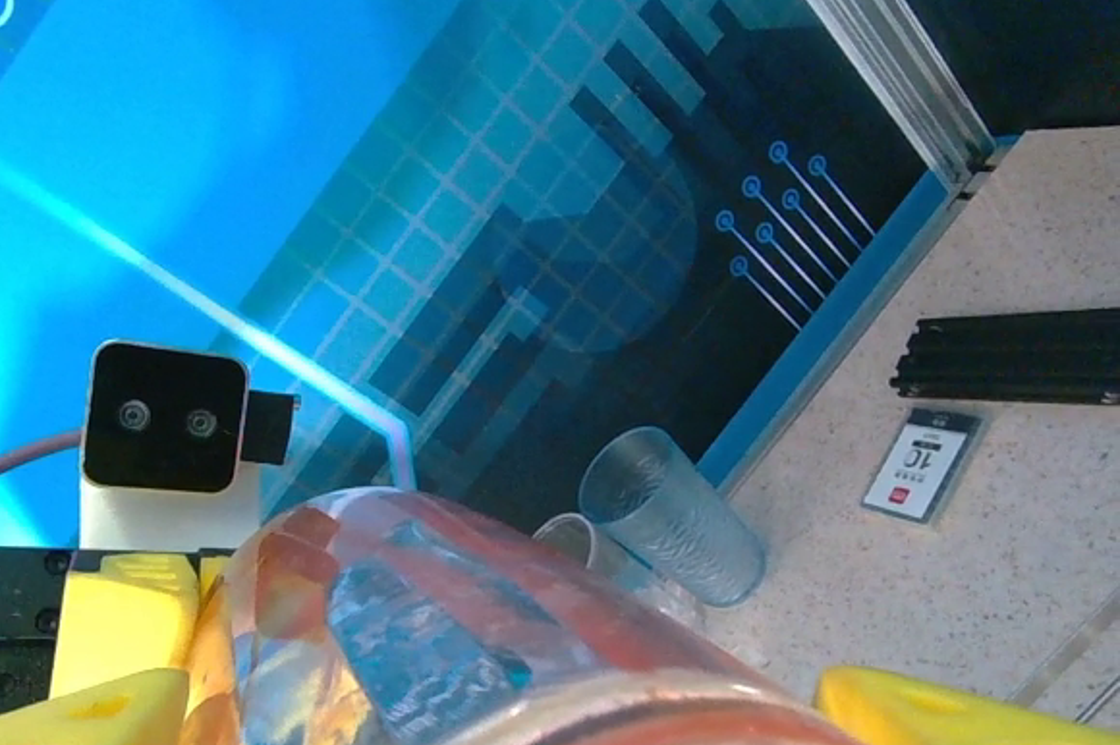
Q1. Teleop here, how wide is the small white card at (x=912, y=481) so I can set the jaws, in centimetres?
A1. 4.5

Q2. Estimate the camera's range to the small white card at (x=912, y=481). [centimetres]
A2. 50.7

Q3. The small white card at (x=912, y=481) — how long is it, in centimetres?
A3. 8.1

